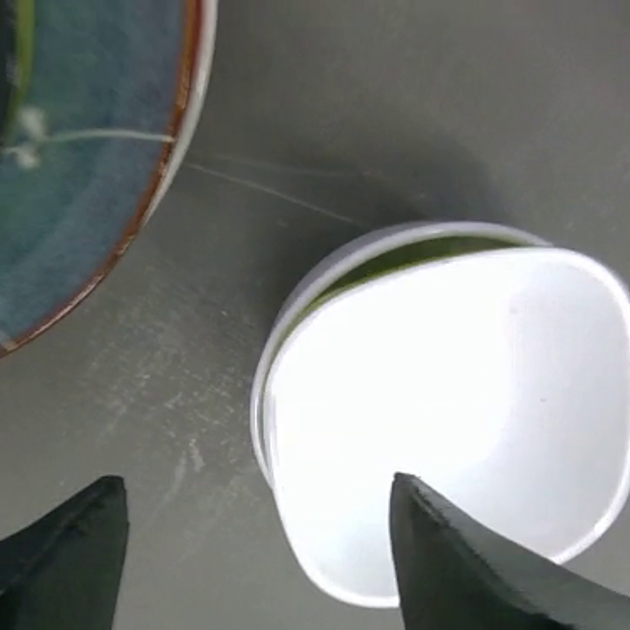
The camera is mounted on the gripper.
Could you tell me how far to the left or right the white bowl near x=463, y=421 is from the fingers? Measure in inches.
3.0 inches to the right
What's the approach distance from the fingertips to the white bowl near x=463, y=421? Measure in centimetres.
6.9 centimetres
